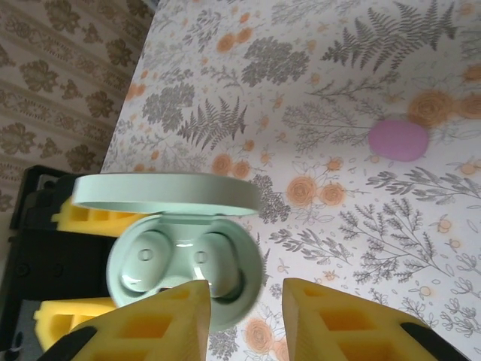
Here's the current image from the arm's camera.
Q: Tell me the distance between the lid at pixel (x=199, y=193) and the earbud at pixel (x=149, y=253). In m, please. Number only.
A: 0.040
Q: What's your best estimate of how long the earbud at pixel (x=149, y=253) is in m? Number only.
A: 0.022
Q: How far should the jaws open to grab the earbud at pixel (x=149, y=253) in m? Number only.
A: 0.015
